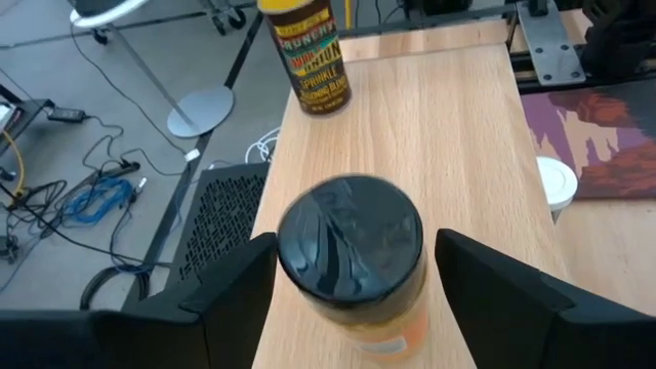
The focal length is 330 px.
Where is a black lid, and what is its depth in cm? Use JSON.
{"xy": [350, 231], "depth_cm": 9.7}
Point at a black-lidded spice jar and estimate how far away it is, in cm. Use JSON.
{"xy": [301, 22], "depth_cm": 22.5}
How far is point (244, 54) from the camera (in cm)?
210.5
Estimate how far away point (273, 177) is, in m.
0.268
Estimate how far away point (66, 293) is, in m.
1.395
